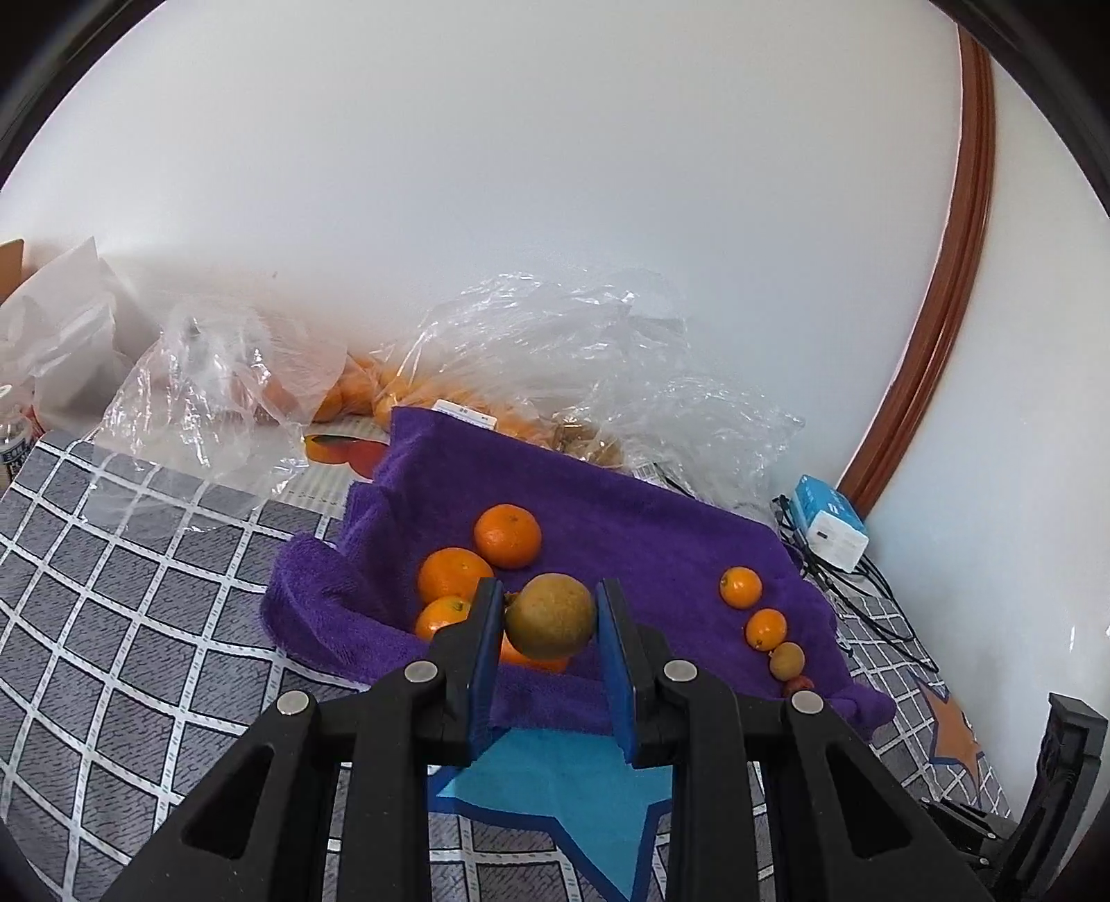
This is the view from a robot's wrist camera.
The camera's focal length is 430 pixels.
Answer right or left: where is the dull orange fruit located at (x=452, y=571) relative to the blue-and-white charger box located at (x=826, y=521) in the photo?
left
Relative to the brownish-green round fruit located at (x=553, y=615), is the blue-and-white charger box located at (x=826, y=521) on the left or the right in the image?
right
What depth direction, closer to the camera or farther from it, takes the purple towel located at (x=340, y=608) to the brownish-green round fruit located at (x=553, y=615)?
closer
